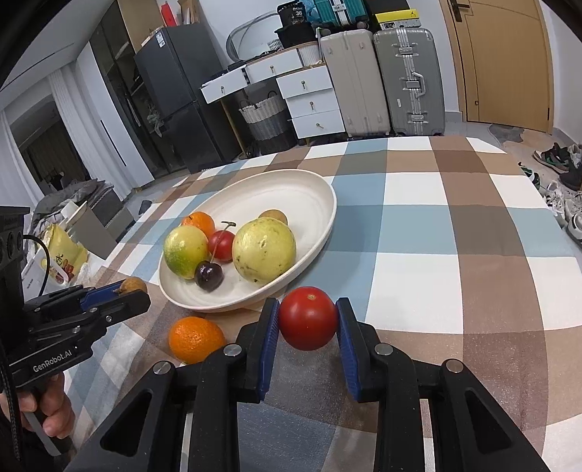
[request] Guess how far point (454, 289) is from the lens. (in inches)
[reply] 5.9 inches
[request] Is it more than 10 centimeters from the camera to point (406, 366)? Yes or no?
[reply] no
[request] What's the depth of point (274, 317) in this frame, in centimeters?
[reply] 10.2 centimeters
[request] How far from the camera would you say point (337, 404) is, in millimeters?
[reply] 124 millimeters
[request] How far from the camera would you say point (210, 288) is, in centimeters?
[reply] 24.2 centimeters
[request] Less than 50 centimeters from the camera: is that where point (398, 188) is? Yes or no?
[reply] yes
